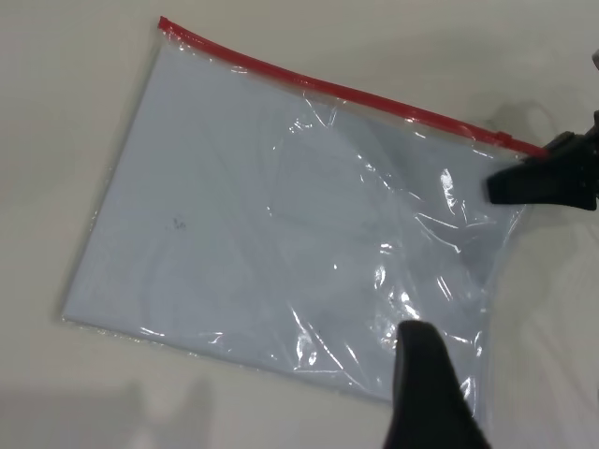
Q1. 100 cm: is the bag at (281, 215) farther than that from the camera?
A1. nope

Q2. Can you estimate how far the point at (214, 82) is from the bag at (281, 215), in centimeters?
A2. ~10.7 cm

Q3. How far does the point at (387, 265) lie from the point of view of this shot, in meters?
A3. ~0.435 m

